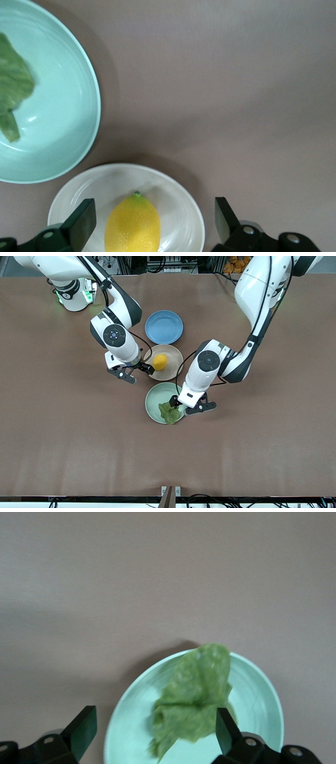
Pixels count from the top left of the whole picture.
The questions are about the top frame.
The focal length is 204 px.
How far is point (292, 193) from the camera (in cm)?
26.6
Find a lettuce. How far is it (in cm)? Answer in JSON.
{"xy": [13, 89], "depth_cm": 23.8}
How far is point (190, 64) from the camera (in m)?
0.230
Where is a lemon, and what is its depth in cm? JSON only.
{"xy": [132, 226], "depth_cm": 22.7}
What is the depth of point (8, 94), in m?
0.239
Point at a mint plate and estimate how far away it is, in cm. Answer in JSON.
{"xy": [63, 121], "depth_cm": 25.4}
